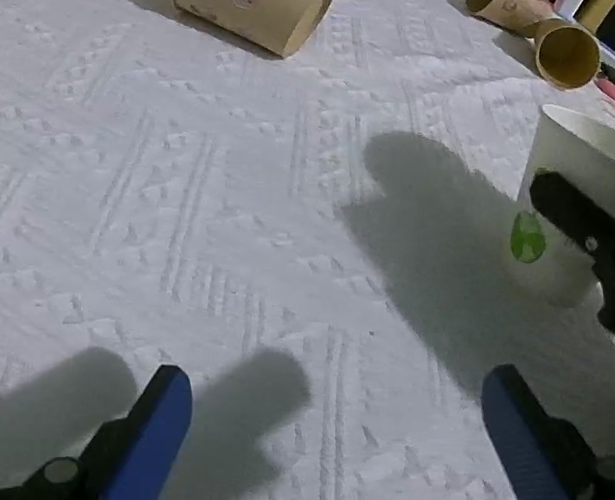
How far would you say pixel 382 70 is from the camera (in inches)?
12.86

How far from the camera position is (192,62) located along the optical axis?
0.262 m

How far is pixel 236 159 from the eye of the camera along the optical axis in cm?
22.6

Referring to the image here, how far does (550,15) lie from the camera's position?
467 mm

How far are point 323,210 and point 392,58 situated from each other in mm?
185

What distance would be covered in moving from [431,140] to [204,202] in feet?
0.526

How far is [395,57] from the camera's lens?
347 mm

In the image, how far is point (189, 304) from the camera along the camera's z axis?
0.173 meters

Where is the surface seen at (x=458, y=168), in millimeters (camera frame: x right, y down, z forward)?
(93, -51, 284)

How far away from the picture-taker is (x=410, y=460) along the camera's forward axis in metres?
0.162

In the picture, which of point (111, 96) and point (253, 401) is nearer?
point (253, 401)

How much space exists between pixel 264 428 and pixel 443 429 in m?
0.071

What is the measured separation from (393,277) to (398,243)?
0.021 metres

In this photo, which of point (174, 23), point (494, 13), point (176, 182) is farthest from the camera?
point (494, 13)

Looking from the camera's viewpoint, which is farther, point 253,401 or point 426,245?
point 426,245

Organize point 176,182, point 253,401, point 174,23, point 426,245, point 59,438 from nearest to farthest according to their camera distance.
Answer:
point 59,438, point 253,401, point 176,182, point 426,245, point 174,23

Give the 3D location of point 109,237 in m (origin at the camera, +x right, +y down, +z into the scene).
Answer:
(-0.078, -0.005, 0.178)

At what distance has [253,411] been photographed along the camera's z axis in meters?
0.156

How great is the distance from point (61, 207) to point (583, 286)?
0.247 m

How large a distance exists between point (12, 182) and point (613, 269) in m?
0.243

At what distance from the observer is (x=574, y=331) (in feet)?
0.763

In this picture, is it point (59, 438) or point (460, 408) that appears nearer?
point (59, 438)

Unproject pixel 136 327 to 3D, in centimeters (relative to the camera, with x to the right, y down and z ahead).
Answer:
(-6.0, 2.7, 16.0)
